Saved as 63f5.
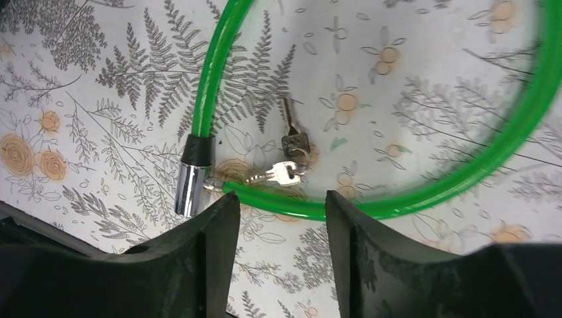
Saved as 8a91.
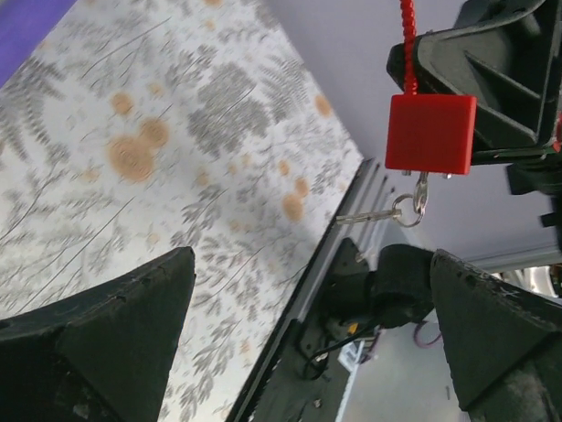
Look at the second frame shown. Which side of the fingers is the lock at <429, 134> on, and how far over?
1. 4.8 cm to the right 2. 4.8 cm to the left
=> 1.
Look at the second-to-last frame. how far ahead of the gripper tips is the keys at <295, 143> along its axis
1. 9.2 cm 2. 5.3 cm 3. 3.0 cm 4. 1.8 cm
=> 2.
